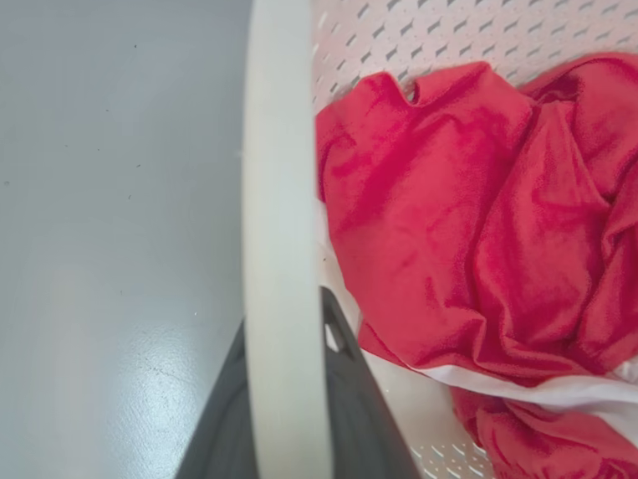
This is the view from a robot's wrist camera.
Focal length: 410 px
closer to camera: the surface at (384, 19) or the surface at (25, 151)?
The surface at (384, 19)
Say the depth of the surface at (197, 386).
About 21 cm
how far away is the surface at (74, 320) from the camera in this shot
About 19 cm
